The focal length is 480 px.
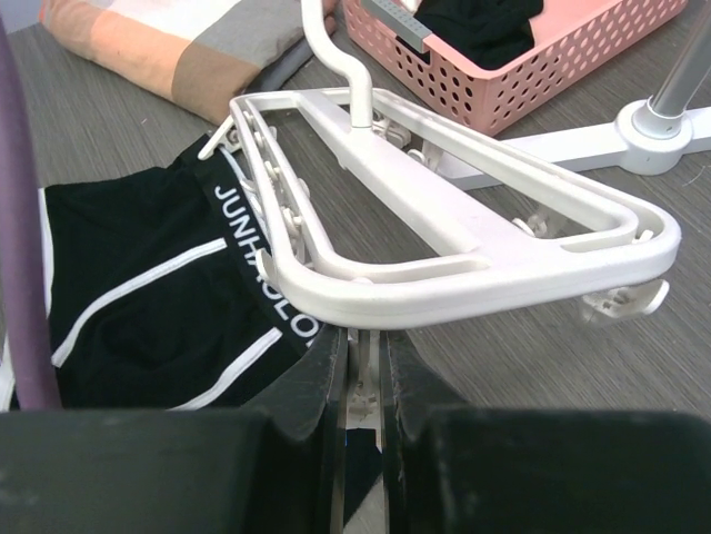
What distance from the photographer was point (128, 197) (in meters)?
0.406

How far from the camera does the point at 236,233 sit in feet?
1.242

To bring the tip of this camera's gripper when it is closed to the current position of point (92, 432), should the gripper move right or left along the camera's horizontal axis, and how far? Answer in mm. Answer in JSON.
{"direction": "left", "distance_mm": 21}

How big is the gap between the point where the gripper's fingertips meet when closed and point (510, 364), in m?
0.199

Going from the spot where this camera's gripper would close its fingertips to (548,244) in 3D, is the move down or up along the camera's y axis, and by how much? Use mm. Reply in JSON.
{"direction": "up", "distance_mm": 26}

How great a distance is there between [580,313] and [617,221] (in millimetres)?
189

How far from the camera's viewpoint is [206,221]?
0.389 m

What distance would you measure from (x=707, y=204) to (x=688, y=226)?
2.8 centimetres

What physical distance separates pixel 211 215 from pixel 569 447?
0.386 meters

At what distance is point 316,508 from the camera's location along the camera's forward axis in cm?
6.6

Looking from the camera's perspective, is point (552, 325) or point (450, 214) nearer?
point (450, 214)

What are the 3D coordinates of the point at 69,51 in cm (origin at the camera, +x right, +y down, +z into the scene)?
(-30.4, -22.9, 52.0)

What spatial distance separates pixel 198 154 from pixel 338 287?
1.099ft

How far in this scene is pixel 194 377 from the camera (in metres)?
0.330

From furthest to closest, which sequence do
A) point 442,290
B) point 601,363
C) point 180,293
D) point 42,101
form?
1. point 42,101
2. point 180,293
3. point 601,363
4. point 442,290

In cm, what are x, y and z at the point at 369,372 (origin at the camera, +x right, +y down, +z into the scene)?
(0.4, 2.8, 12.8)

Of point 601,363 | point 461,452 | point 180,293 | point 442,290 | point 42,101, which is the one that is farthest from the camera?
point 42,101

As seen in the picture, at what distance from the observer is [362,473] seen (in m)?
0.287

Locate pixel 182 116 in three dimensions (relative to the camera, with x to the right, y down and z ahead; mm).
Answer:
(-161, -141, 456)

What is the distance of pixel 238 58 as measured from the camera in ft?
1.396

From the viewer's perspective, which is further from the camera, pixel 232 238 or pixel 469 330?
pixel 232 238

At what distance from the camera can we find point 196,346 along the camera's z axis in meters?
0.342

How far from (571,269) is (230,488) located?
4.33 inches

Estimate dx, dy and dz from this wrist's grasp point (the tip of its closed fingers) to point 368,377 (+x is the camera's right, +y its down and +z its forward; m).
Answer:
(0.001, 0.010, -0.020)

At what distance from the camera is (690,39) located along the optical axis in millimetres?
302

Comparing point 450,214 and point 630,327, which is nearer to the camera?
point 450,214

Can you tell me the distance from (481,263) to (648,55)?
430mm
